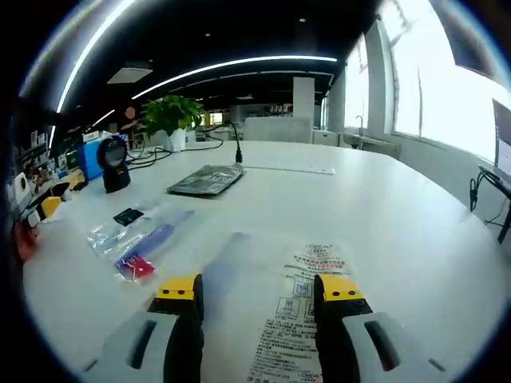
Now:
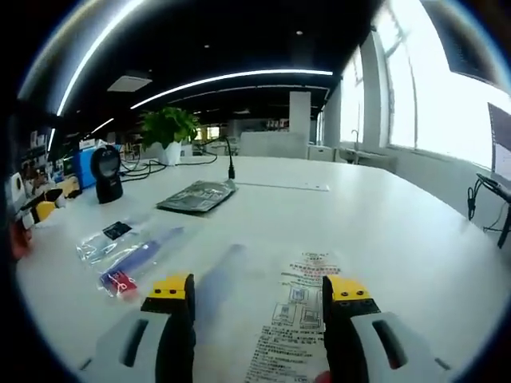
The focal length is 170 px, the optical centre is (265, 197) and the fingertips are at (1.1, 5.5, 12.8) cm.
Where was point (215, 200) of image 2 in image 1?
[224, 183]
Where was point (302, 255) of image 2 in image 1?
[305, 247]
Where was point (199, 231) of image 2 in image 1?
[210, 214]
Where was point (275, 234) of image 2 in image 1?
[283, 218]
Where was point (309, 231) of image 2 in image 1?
[315, 216]
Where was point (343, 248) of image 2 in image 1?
[346, 237]
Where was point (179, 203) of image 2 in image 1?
[188, 187]
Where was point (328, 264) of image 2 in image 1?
[332, 257]
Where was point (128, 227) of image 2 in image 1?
[139, 212]
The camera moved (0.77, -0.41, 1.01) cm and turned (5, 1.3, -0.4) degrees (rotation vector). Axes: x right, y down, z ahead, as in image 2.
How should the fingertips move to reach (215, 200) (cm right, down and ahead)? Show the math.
Same point in image 1: (224, 183)
Lens distortion: small
With the camera's turn undone = (224, 183) rotated by (-5, -1.3, 0.4) degrees = (220, 198)
Parallax in x = 220 − 215 = 5 px, too small to triangulate
Depth by eye ≈ 28.9 cm
Right of the camera ≈ -8.8 cm
Down from the camera ≈ 0.6 cm
Offset = (right, down, depth) − fingertips = (-8.8, 0.6, 28.9) − (1.1, 5.5, 12.8) = (-9.9, -4.9, 16.1) cm
Between the fingers? no
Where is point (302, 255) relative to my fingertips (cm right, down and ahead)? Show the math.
Same point in image 1: (305, 247)
Lens distortion: small
With the camera's turn undone = (305, 247) rotated by (-5, -1.3, 0.4) degrees = (302, 264)
Parallax in y = 264 − 255 = 9 px, too small to triangulate
Depth by eye ≈ 16.7 cm
Right of the camera ≈ 3.8 cm
Down from the camera ≈ 6.1 cm
Offset = (right, down, depth) − fingertips = (3.8, 6.1, 16.7) − (1.1, 5.5, 12.8) = (2.7, 0.6, 3.9) cm
Between the fingers? no
